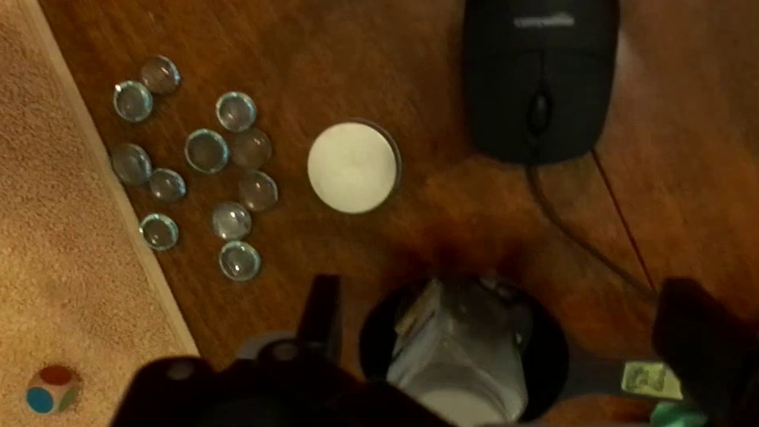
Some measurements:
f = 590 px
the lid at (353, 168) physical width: 5 cm
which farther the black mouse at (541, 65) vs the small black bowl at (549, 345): the small black bowl
